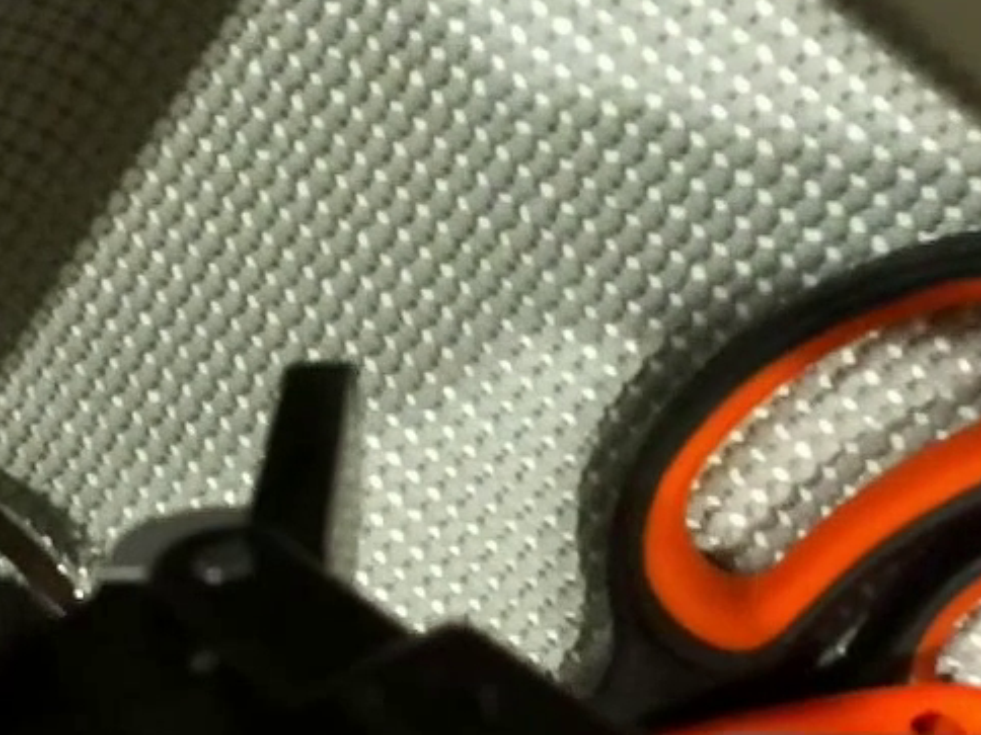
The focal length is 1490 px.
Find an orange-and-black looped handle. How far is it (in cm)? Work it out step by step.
Location: (718, 622)
Opposite edges: (761, 322), (909, 549)
Size in pixels = sqrt((909 - 761)^2 + (549 - 322)^2) = 271 px
True size ≈ 4.0 cm
Depth = focal length * true size / size in pixels = 1490 * 4.0 / 271 = 22.0 cm
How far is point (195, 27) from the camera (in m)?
0.239
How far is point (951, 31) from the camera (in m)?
0.213
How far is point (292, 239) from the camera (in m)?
0.245
